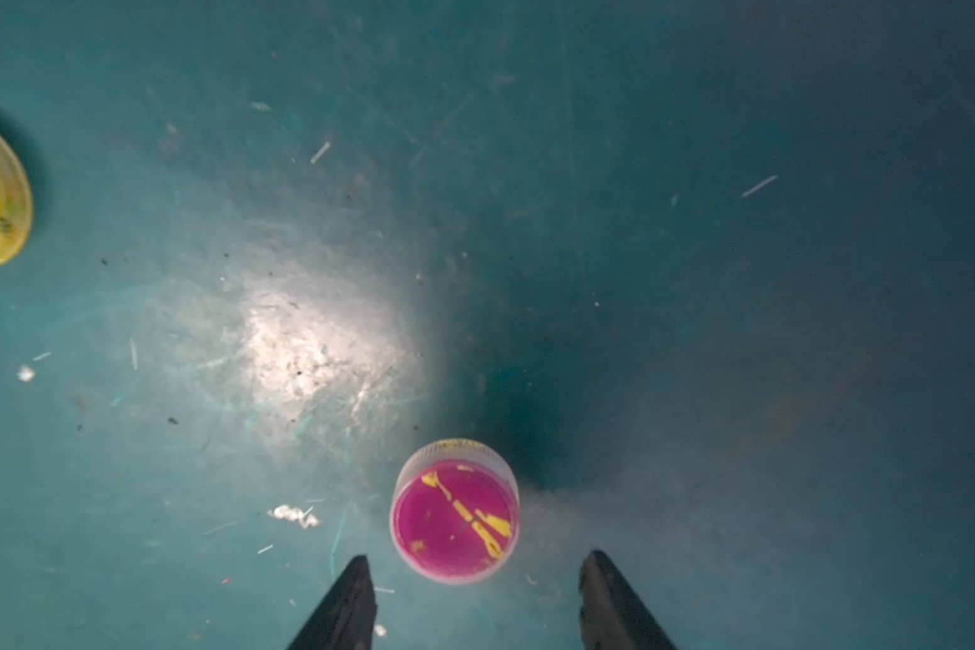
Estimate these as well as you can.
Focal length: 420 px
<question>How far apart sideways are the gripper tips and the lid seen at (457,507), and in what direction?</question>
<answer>Left: 0.3 centimeters.</answer>
